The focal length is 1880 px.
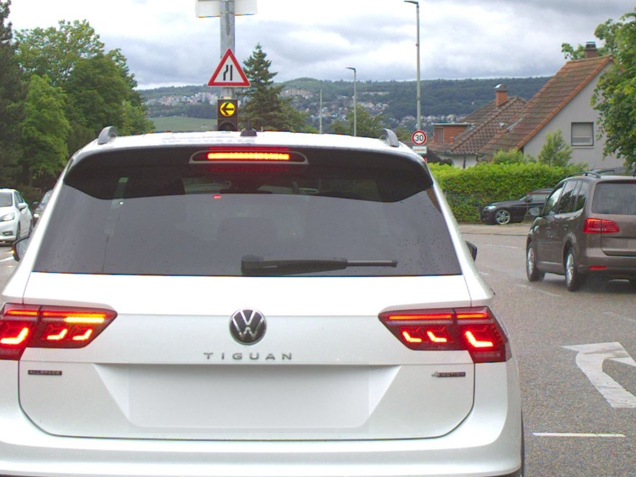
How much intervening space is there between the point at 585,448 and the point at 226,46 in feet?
83.6

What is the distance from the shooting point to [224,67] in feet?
116

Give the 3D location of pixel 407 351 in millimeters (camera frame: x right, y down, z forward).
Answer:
(266, 334, 5623)

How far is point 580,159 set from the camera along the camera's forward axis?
250 feet

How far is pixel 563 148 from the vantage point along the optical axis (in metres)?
76.4

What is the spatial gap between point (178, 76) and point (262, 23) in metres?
1.87

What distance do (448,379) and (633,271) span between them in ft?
62.5

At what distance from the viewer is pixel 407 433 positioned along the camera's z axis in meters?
5.66

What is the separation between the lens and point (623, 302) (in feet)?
76.4

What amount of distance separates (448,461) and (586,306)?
1690 centimetres

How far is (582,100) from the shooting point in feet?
262

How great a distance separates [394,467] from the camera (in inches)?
220

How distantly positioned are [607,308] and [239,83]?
14.5m

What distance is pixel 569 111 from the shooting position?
79912 mm

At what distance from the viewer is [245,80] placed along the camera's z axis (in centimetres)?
3561

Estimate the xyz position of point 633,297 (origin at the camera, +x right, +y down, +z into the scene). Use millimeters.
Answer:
(4107, 755, 24586)

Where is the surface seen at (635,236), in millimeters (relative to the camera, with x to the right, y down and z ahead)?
(4148, -33, 24672)
